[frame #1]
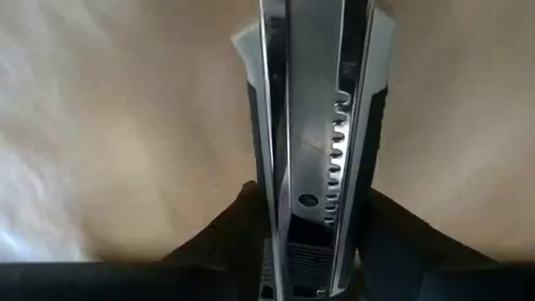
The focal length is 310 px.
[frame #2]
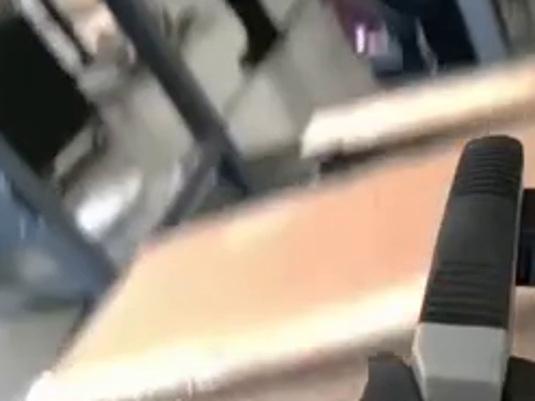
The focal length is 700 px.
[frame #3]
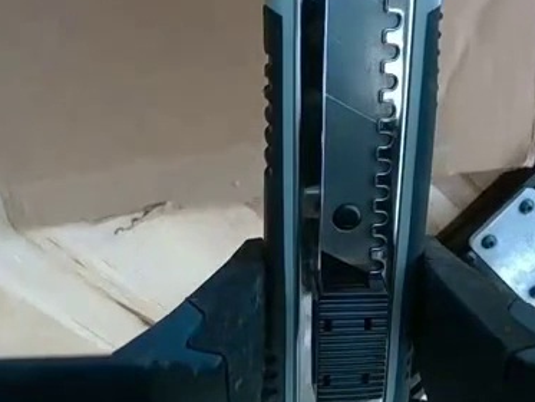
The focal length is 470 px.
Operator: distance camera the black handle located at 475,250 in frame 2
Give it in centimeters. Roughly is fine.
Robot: 11 centimeters
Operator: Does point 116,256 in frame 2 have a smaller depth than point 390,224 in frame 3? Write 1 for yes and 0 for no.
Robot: 0
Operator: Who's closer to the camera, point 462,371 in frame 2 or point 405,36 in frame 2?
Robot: point 462,371 in frame 2
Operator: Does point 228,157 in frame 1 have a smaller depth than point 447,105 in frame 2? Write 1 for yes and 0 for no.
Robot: 1
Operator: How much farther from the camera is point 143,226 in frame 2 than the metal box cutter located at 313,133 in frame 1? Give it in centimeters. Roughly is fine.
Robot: 173 centimeters
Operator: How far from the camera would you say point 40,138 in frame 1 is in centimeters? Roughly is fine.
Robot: 11 centimeters
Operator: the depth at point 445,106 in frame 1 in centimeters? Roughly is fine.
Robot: 10 centimeters
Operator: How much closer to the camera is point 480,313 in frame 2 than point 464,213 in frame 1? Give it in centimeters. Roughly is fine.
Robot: 6 centimeters
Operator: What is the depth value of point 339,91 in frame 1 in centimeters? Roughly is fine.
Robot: 7 centimeters
